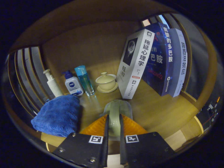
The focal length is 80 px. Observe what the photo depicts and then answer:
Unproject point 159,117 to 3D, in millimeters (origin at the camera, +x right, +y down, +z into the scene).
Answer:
(121, 96, 150)

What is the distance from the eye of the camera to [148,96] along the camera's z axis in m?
0.23

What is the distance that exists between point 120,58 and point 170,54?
235 millimetres

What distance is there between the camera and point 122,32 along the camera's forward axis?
278mm

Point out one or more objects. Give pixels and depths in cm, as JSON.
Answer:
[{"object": "wooden countertop", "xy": [162, 111], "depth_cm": 16.1}, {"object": "pale green cup", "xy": [117, 114], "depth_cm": 13.1}, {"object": "folded blue towel", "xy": [58, 115], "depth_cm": 14.6}, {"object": "lidded tea bowl", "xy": [106, 81], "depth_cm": 26.8}]

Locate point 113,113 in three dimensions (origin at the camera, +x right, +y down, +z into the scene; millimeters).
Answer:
(2, 63, 135)

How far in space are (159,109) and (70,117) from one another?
0.24 metres

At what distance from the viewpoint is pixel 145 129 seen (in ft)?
0.44

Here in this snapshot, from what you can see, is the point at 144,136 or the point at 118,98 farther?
the point at 118,98

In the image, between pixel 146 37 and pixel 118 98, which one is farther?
pixel 118 98

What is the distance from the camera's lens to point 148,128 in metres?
0.13

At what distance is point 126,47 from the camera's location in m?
0.28

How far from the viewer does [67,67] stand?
0.32 meters

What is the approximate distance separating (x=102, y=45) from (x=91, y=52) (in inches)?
2.47

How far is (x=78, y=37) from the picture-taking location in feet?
0.85

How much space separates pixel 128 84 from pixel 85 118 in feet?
0.58

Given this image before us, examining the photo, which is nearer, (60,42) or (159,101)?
(159,101)

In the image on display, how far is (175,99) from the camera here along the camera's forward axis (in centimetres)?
18.0
